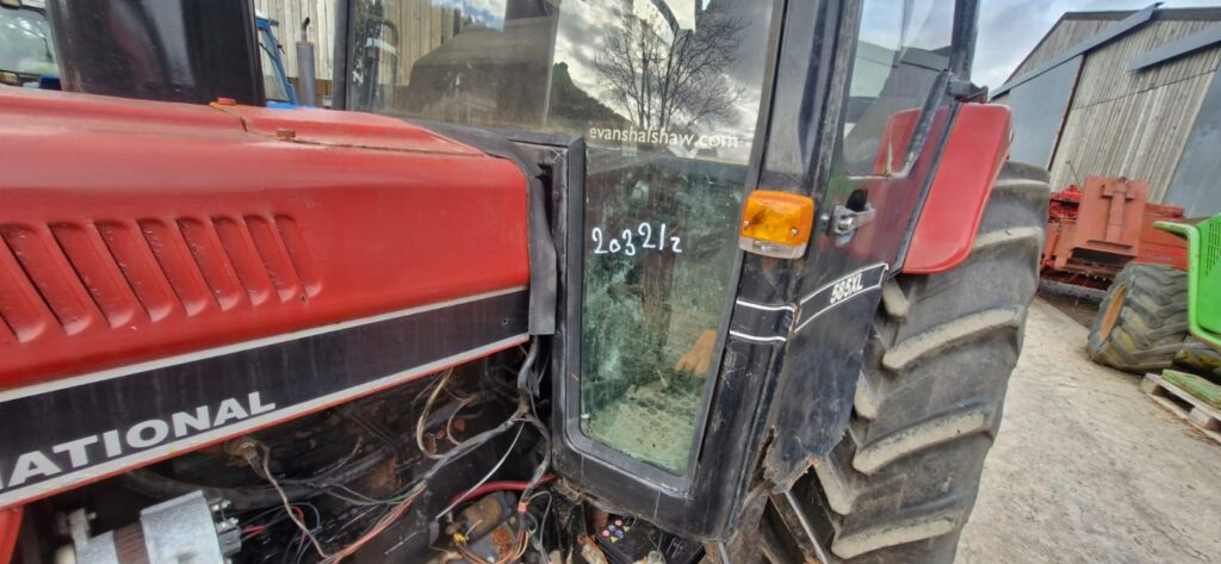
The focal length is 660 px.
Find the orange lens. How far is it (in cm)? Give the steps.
Pixel: (776, 223)
Opposite edges: (739, 233), (813, 216)
Apparent size = sqrt((813 - 739)**2 + (233 - 216)**2) = 76 px
True size ~ 11.7 cm
Depth = focal length * true size / apparent size = 660 * 11.7 / 76 = 101.6 cm
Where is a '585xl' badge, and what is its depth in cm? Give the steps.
Pixel: (841, 292)
Opposite edges: (794, 329), (888, 266)
Apparent size = sqrt((888 - 794)**2 + (329 - 266)**2) = 113 px
True size ~ 21.4 cm
Depth = focal length * true size / apparent size = 660 * 21.4 / 113 = 125.0 cm
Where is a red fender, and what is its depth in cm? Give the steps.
Pixel: (960, 190)
Opposite edges: (925, 273), (995, 105)
Apparent size = sqrt((995 - 925)**2 + (273 - 105)**2) = 182 px
True size ~ 43.2 cm
Depth = focal length * true size / apparent size = 660 * 43.2 / 182 = 156.7 cm
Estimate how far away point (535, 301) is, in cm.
126.8
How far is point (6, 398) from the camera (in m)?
0.796
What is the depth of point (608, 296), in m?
1.283
